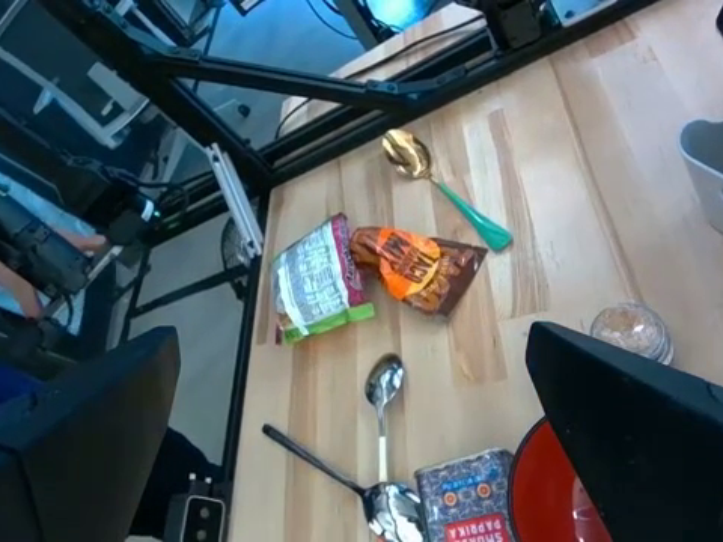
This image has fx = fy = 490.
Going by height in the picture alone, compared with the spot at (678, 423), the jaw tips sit higher.
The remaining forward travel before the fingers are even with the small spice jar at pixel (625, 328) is 15.6 cm.
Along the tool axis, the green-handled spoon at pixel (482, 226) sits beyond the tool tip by 33.1 cm.
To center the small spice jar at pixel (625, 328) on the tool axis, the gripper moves 16.7 cm right and 7.7 cm down.
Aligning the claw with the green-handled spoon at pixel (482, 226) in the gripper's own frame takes 13.7 cm right and 6.5 cm down.
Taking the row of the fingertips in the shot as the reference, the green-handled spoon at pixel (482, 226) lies above it.
